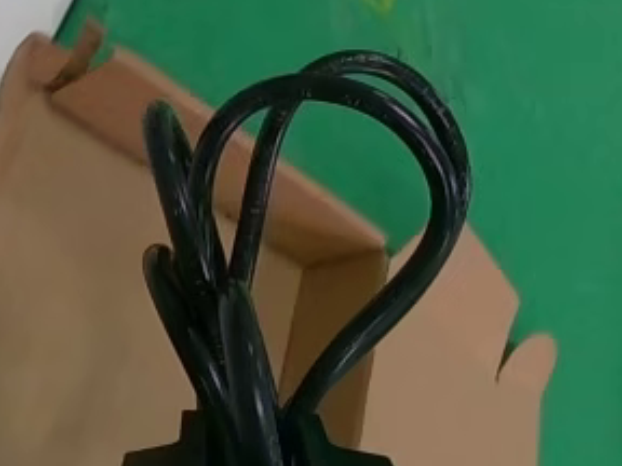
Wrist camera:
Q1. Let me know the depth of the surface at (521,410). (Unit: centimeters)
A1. 56.9 cm

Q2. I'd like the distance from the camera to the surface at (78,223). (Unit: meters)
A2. 0.354 m

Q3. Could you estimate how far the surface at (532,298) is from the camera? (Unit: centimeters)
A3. 60.9 cm

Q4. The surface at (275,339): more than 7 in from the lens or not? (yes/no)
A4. yes

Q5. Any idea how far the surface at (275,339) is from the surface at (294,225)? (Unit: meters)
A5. 0.059 m

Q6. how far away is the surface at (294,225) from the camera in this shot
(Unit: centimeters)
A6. 41.7 cm

